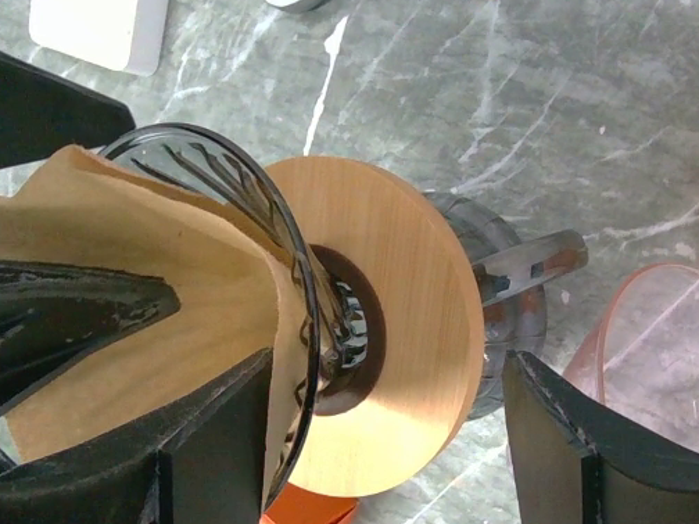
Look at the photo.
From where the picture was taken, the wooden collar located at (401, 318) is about 7.6 inches away.
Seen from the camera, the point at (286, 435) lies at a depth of 5.3 inches.
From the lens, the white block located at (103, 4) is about 15.4 inches away.
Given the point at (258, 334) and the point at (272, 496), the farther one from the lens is the point at (258, 334).
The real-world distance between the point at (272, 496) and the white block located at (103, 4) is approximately 14.0 inches.
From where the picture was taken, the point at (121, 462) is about 3.1 inches away.
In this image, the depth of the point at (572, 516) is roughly 3.2 inches.
